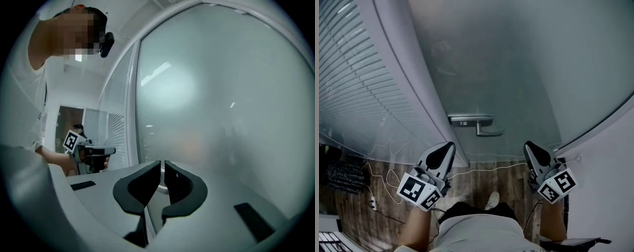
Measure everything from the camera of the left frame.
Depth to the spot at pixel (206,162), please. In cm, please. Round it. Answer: 17cm
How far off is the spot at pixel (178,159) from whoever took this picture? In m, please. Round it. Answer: 0.23m
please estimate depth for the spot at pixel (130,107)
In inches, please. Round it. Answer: 15in
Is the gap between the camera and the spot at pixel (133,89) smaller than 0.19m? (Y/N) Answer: N
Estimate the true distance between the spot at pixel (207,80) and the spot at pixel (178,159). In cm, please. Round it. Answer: 27cm
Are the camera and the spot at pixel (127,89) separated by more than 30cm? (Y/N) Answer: Y
